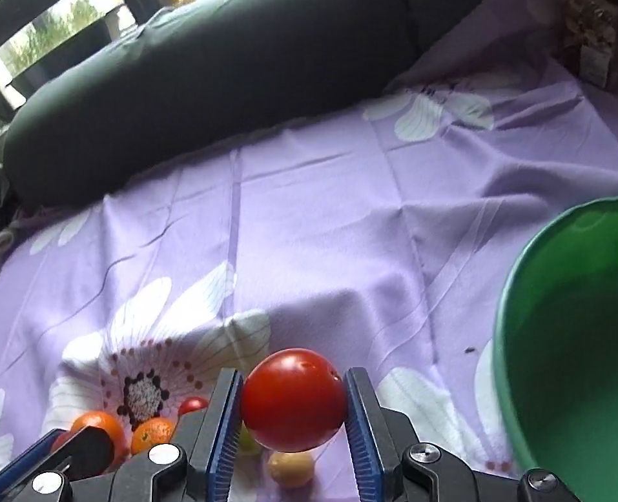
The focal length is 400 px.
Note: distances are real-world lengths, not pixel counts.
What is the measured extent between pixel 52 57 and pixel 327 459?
1464mm

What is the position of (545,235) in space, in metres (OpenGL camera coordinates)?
(0.125, 0.010, -0.185)

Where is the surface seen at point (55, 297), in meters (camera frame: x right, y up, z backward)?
(-0.322, -0.054, -0.433)

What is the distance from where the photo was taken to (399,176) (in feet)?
1.219

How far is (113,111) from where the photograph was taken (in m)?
0.546

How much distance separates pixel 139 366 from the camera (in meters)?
0.288

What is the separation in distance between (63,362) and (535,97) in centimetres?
55.0

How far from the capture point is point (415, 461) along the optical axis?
0.073 meters

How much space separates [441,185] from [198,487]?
32.7cm

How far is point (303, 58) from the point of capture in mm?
509

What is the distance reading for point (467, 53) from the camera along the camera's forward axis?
0.463m

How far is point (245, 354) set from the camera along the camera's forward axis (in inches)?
10.73

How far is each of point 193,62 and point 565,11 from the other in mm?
527

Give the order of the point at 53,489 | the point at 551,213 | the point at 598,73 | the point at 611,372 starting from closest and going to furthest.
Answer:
the point at 53,489 → the point at 611,372 → the point at 551,213 → the point at 598,73

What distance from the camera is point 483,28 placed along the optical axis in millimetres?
436

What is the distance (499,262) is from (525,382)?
10.0 centimetres

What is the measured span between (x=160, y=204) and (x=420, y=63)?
0.400 meters

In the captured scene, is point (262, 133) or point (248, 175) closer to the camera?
point (248, 175)

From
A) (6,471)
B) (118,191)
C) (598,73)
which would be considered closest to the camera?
(6,471)

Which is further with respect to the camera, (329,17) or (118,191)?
(118,191)

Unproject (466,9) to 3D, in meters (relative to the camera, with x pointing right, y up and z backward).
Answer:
(0.219, 0.337, -0.448)

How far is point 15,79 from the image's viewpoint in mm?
1060

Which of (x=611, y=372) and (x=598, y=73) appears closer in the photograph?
(x=611, y=372)
